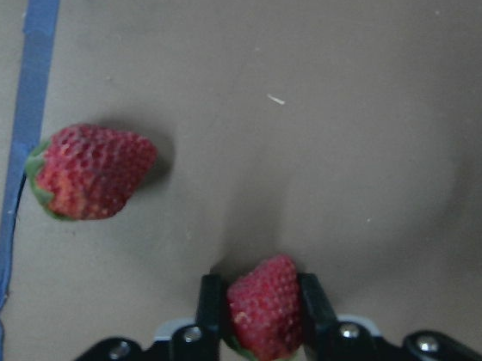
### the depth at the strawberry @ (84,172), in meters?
0.12

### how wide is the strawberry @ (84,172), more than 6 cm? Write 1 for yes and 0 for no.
0

